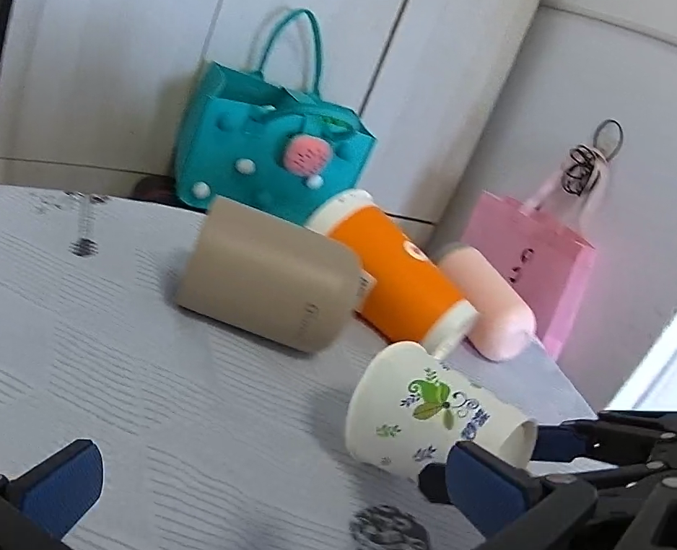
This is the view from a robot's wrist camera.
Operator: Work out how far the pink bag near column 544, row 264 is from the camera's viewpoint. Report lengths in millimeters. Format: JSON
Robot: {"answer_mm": 992}
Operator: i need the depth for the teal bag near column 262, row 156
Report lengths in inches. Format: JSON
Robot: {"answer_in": 32.2}
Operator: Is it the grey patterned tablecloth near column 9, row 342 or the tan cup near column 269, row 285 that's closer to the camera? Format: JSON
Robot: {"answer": "grey patterned tablecloth"}
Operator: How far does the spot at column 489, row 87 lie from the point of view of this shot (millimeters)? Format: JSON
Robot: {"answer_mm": 1202}
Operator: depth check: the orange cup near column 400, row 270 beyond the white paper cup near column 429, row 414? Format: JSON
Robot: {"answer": true}
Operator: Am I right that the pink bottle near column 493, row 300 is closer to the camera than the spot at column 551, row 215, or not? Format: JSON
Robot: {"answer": true}
